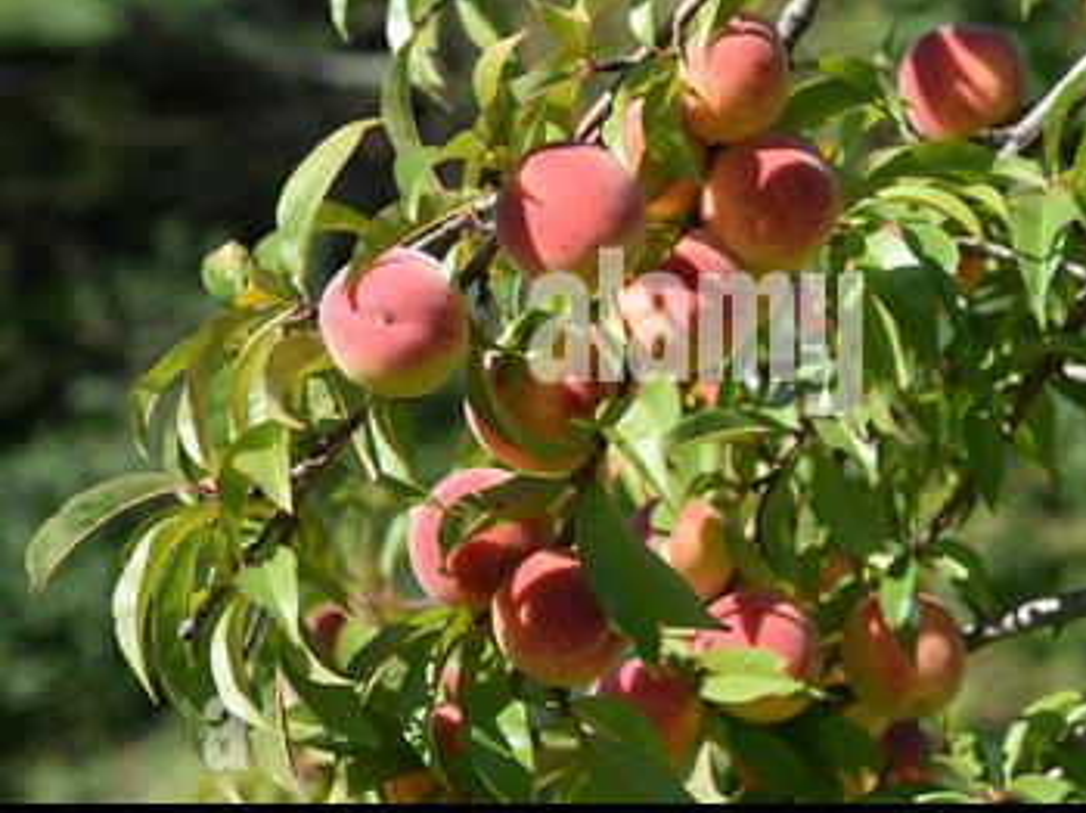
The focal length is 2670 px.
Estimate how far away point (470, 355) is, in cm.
110.7
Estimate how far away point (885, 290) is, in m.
1.156
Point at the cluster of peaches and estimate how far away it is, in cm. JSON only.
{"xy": [718, 234], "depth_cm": 113.2}
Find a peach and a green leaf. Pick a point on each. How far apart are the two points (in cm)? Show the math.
Peach: pixel (395, 324), depth ≈ 104.8 cm
Green leaf: pixel (147, 584), depth ≈ 109.8 cm
Difference in the image plane ≈ 15.1 cm
Depth difference = 109.8 − 104.8 = 5.0 cm
Straight-line distance = √(difference in the image plane² + depth difference²) = √(15.1² + 5.0²) = 15.9 cm
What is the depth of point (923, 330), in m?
1.152
